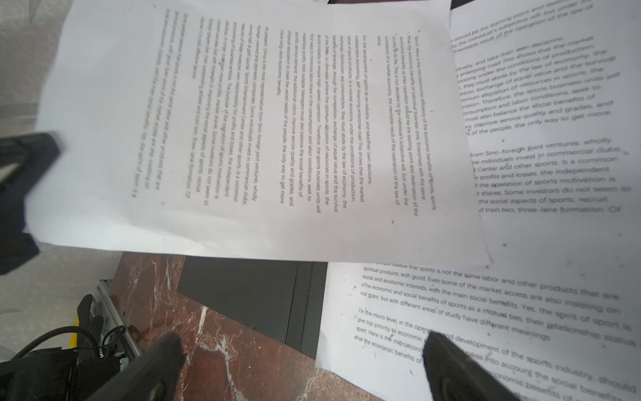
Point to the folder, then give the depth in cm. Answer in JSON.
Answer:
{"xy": [254, 296], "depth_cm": 27.7}

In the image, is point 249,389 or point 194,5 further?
point 249,389

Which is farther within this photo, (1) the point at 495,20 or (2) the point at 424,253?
(1) the point at 495,20

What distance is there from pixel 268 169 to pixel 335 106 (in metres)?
0.072

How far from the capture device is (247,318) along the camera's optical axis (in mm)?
275

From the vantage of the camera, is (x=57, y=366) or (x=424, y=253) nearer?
(x=424, y=253)

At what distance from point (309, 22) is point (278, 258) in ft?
0.605

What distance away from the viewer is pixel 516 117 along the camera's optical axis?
0.605 feet

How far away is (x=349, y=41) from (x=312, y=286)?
0.209 metres

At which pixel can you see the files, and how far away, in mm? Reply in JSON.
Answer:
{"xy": [489, 315], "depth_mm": 164}

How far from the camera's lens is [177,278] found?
0.384m

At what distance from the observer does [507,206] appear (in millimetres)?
174

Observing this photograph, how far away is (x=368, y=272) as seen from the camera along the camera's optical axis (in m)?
0.213

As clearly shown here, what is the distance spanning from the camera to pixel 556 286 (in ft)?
0.499

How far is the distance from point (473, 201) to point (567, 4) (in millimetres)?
139

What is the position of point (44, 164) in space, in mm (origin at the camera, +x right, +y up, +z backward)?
(-169, 21, -137)

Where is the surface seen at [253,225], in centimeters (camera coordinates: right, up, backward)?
(-4.5, -1.6, -16.1)

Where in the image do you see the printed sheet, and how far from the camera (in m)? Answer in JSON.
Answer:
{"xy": [243, 134], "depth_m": 0.173}

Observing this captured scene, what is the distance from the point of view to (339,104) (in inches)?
7.76

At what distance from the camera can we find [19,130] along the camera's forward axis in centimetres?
46.2
